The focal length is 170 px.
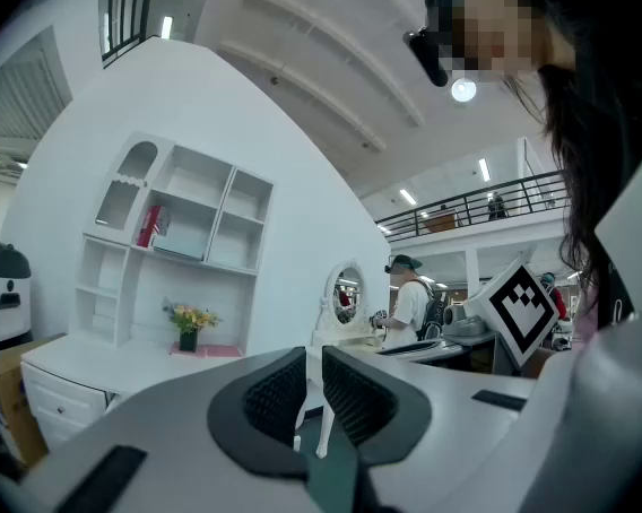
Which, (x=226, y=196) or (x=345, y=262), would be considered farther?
(x=345, y=262)

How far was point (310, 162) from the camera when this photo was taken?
164.4 cm

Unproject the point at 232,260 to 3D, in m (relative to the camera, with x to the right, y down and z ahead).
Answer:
(-0.597, 0.022, 1.065)

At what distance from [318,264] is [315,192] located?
0.71 meters

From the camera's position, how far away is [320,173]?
1.72 m

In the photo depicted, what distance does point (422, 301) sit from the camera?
3.580 feet

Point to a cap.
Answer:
[405, 261]

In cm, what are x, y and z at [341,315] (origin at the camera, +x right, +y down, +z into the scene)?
(21.1, 58.7, 162.6)

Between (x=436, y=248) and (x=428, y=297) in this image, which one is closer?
(x=428, y=297)

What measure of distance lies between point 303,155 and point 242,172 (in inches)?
34.40

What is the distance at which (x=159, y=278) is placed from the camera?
0.76 m

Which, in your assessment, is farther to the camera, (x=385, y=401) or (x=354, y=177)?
(x=354, y=177)

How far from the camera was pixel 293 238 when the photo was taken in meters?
1.39

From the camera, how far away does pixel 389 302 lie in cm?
223.2

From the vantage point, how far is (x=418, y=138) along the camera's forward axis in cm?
423.0

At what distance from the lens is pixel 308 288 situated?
1.43 meters

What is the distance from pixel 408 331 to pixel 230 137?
2029 millimetres

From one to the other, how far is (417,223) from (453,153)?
2559 millimetres
